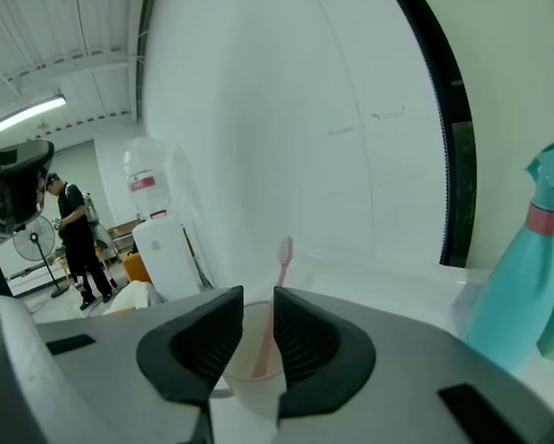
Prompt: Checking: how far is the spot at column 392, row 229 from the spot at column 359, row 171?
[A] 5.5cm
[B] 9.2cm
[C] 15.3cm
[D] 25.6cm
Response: [B]

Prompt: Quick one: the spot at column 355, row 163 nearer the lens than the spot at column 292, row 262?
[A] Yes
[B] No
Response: [A]

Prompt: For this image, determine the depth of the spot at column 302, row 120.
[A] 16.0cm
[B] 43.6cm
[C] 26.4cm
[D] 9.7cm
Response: [C]

